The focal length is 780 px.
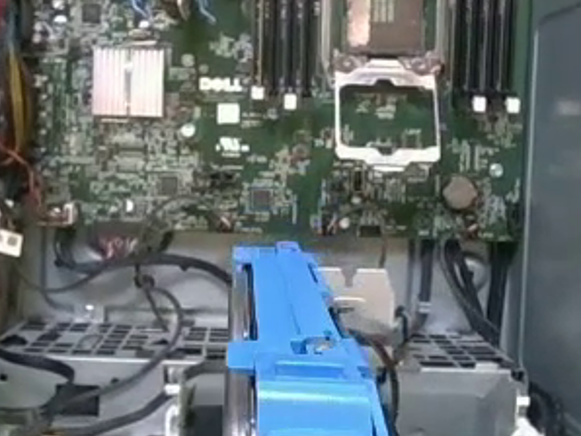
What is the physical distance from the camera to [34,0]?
0.469 metres

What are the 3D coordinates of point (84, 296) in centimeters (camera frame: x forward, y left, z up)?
(49.9, 13.5, -5.2)

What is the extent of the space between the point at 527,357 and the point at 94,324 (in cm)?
27.4

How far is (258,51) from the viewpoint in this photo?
48.1 cm

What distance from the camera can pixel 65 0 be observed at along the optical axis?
1.549ft

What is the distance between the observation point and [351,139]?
0.492 metres

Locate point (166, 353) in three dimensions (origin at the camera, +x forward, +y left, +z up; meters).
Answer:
(0.420, 0.068, -0.074)

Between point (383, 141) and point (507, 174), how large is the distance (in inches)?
3.29

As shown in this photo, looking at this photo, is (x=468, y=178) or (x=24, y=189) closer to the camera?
(x=24, y=189)

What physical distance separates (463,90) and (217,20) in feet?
0.525

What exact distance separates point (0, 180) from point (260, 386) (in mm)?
358

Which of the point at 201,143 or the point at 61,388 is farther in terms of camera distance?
the point at 201,143

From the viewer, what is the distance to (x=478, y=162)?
503mm

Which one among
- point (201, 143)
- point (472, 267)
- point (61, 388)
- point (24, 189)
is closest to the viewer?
point (61, 388)

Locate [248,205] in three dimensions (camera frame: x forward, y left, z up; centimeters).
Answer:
(49.1, 2.7, 0.8)

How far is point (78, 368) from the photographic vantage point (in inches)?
16.11

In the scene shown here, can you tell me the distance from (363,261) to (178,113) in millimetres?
154

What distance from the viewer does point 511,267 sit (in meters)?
0.516

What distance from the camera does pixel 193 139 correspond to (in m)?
0.483

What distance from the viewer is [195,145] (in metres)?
0.485

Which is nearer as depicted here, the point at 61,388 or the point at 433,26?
the point at 61,388

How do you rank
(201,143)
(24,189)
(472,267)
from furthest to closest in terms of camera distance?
(472,267), (201,143), (24,189)

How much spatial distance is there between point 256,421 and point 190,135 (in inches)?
14.84
